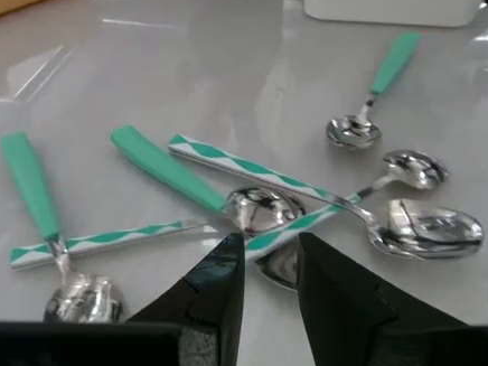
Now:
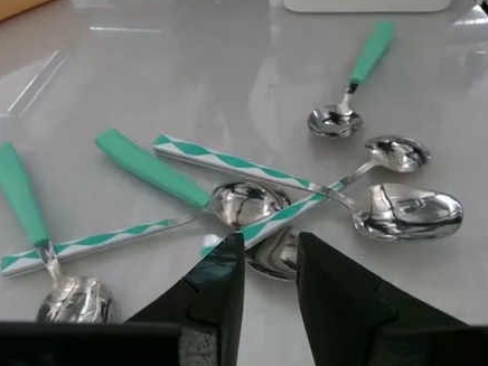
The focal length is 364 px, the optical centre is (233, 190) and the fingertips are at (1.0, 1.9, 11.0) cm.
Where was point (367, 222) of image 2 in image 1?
[386, 237]
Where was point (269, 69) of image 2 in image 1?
[279, 73]
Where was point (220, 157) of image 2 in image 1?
[236, 161]
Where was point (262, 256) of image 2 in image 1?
[274, 265]
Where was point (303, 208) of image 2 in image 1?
[320, 219]
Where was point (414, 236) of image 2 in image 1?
[433, 255]
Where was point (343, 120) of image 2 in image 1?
[362, 131]
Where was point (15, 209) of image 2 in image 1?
[26, 201]
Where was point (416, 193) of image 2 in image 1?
[436, 211]
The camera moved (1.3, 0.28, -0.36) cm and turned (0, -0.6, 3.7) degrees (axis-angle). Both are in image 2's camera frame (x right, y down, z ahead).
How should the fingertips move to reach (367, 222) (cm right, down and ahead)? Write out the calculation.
In image 1: (386, 237)
Lens distortion: small
Without the rotation = (386, 237) rotated by (0, 0.6, -3.7) degrees = (393, 227)
Disparity in x = 393 - 367 = 26 px
Pixels from centre = 393 - 233 = 160 px
Depth = (focal length * move right - pixels from centre * move ahead) / disparity = (364 * 1.3 - 160 * (-0.36)) / 26 = (473.2 - (-57.6)) / 26 = 530.8 / 26 = 20.4 cm
Right of the camera = (x - centre x) * depth / focal length = (367 - 233) * 20.4 / 364 = 7.5 cm
Down from the camera = (y - centre y) * depth / focal length = (222 - 190) * 20.4 / 364 = 1.8 cm
Offset = (right, down, depth) - fingertips = (7.5, 1.8, 20.4) - (1.0, 1.9, 11.0) = (6.5, -0.1, 9.4) cm
Between the fingers? no
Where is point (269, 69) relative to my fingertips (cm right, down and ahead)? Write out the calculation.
In image 1: (279, 73)
Lens distortion: small
Without the rotation = (279, 73) rotated by (0, 0.6, -3.7) degrees = (275, 70)
Disparity in x = 275 - 269 = 6 px, too small to triangulate
Depth ≈ 34.2 cm
Right of the camera = (x - centre x) * depth / focal length = (269 - 233) * 34.2 / 364 = 3.4 cm
Down from the camera = (y - centre y) * depth / focal length = (69 - 190) * 34.2 / 364 = -11.4 cm
Offset = (right, down, depth) - fingertips = (3.4, -11.4, 34.2) - (1.0, 1.9, 11.0) = (2.4, -13.3, 23.2) cm
Between the fingers? no
